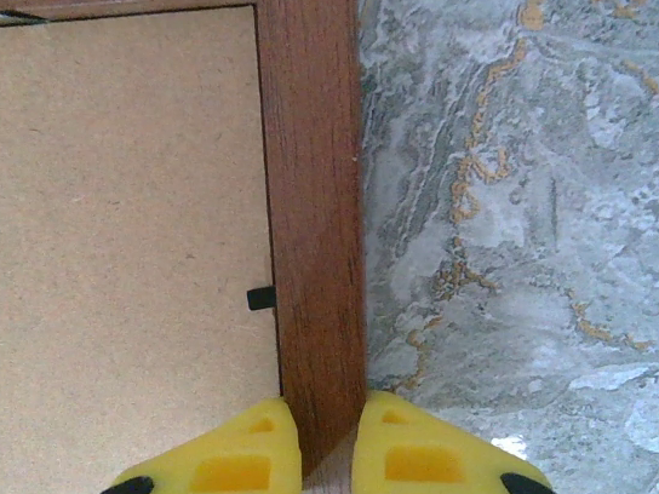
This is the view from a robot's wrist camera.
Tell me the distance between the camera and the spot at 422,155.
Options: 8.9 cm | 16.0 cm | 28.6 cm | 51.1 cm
8.9 cm
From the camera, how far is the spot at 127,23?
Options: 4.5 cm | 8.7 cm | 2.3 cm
8.7 cm
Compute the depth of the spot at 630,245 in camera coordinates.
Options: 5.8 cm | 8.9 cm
8.9 cm
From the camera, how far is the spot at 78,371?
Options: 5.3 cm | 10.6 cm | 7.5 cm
10.6 cm
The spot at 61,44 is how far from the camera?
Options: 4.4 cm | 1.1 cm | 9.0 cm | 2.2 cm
9.0 cm
